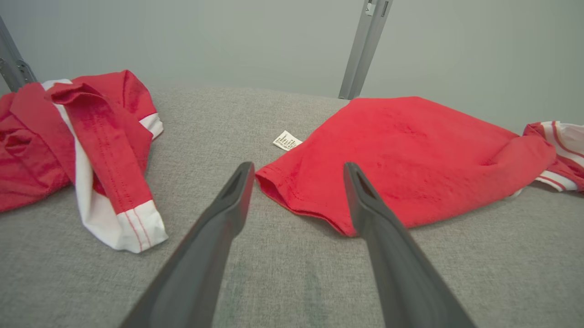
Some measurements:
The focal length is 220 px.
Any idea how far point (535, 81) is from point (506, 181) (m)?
around 0.656 meters
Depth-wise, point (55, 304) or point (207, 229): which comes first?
point (207, 229)
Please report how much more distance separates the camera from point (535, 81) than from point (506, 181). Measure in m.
around 0.385 meters
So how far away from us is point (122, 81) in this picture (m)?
around 0.224 meters
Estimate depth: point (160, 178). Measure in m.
around 0.187 meters
